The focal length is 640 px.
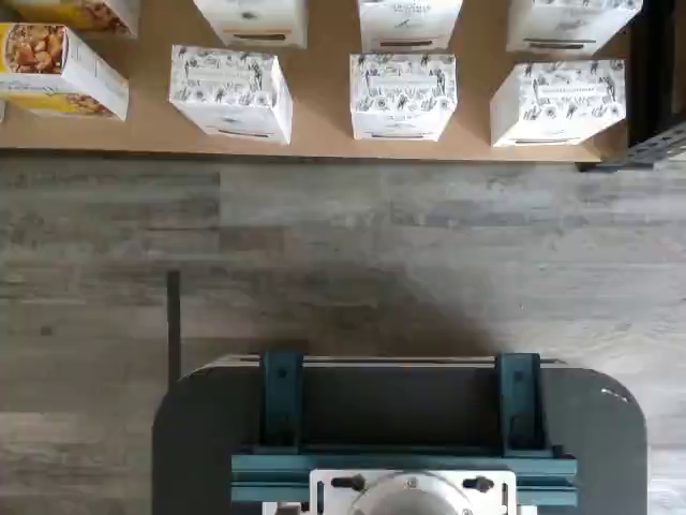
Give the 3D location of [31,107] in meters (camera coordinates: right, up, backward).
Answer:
(-0.440, 0.221, -0.892)

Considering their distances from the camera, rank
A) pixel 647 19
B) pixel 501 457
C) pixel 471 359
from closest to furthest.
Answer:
pixel 501 457, pixel 471 359, pixel 647 19

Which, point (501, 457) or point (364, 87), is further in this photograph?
point (364, 87)

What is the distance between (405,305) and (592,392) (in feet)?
1.217

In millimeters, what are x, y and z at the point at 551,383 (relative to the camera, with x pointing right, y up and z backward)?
(208, -119, -676)

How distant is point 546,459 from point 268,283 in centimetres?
52.9

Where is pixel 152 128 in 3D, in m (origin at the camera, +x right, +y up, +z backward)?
(-0.289, 0.204, -0.941)

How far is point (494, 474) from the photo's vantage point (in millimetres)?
597

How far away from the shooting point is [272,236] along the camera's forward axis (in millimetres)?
1006

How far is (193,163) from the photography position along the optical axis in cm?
101.2

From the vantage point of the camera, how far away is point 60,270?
1016mm

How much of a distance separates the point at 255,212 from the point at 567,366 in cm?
53.1

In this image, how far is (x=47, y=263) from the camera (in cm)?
101.7

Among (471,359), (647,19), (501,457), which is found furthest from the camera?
(647,19)

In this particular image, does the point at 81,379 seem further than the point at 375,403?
Yes

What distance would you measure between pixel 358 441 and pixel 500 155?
47.7 cm

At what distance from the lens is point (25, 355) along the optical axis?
1.018m

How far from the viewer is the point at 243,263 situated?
1008 mm

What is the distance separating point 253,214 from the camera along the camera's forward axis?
100.8 cm

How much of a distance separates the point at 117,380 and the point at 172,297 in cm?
15.4

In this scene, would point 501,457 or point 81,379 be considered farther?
point 81,379

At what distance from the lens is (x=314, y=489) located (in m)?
0.604

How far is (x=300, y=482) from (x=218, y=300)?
17.78 inches
